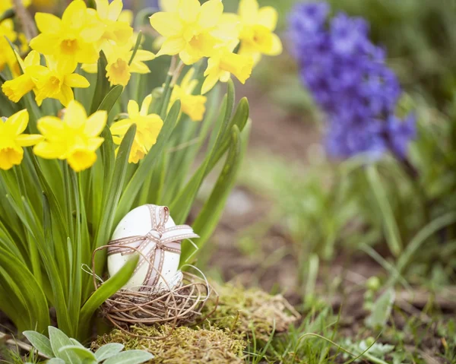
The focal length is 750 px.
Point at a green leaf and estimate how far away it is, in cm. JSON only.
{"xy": [113, 191], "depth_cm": 49.9}
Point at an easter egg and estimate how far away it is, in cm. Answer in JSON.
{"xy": [150, 247], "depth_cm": 50.1}
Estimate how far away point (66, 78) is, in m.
0.48
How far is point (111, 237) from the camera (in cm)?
52.7
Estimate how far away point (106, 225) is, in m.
0.51
